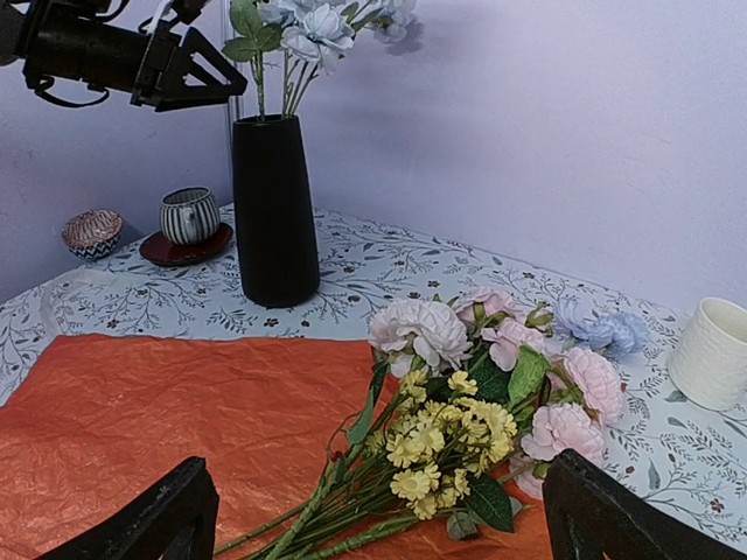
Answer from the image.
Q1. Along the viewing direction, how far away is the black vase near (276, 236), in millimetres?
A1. About 418 mm.

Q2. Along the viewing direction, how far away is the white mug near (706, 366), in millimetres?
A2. About 289 mm.

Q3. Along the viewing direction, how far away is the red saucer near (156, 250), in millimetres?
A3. About 565 mm.

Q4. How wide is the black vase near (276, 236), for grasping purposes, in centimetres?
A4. 8.5 cm or so.

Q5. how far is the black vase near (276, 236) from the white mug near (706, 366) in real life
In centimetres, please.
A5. Roughly 47.0 cm.

